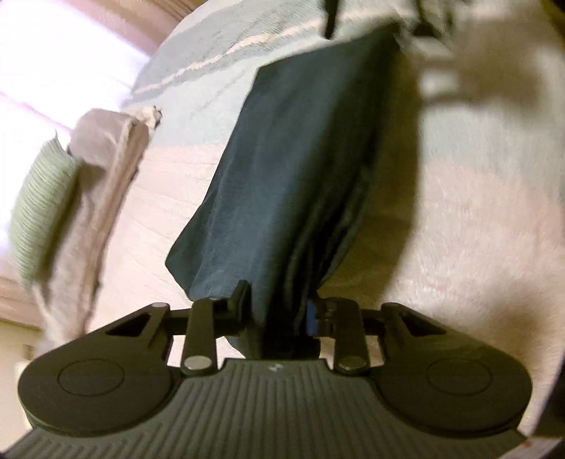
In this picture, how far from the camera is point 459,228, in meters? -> 0.174 m, roughly.
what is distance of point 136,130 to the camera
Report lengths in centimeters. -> Close to 52.2 cm.
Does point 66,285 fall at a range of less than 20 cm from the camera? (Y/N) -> N
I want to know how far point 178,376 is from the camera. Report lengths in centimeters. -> Looks like 6.0 cm.
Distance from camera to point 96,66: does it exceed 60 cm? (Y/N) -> Y
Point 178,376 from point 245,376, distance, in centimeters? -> Estimated: 1.9 cm.
